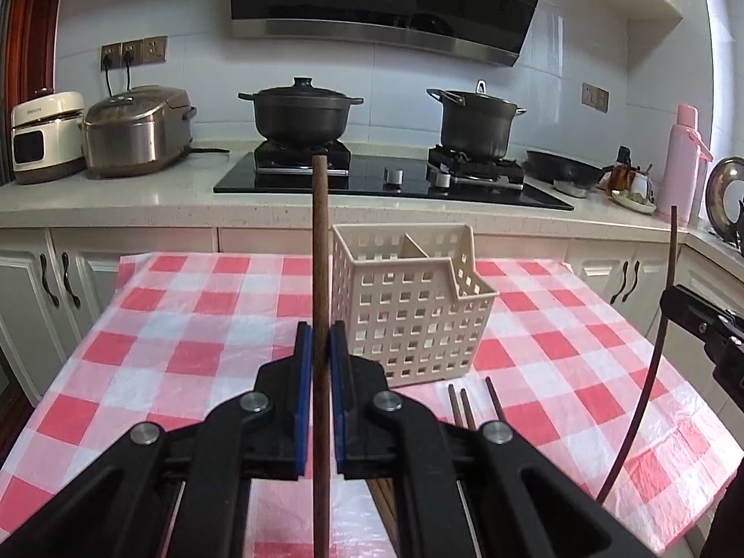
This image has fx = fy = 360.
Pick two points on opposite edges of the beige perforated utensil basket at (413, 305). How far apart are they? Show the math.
Real span ≈ 15.9 cm
Edges: (413, 225), (414, 383)
Span in the image = √((414 - 413)² + (383 - 225)²) = 158 px
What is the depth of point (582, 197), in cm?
83.2
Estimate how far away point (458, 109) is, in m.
0.785
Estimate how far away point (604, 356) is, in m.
0.350
